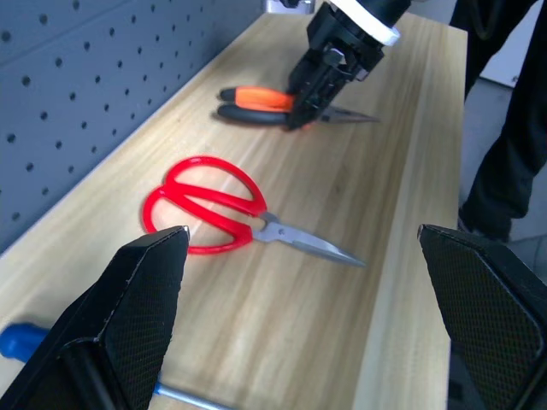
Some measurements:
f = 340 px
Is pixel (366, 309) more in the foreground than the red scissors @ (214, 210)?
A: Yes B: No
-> A
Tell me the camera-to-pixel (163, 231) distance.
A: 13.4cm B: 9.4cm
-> B
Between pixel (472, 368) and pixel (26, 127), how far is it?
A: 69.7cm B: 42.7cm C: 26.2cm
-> C
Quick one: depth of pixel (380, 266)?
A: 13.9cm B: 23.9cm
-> B
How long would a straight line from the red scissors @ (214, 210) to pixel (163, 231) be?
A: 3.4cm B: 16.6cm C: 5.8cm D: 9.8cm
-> B
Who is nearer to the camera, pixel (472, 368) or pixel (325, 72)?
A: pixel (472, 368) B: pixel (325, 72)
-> A
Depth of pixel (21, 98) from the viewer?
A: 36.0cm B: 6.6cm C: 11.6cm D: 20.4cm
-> D
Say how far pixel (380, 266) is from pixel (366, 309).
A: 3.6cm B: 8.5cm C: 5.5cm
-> A
